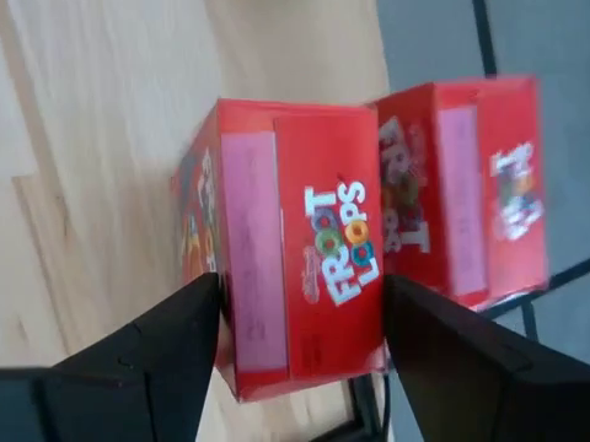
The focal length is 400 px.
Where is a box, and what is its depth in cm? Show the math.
Location: (278, 179)
Edges: (273, 103), (286, 392)
Apparent span = √((286 − 273)² + (392 − 103)²) = 289 px
Actual span ≈ 6.9 cm
Depth = focal length × actual span / apparent span = 400 × 6.9 / 289 = 9.6 cm
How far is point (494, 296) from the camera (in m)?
0.123
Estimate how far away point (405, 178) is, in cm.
12.7
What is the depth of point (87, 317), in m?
0.330
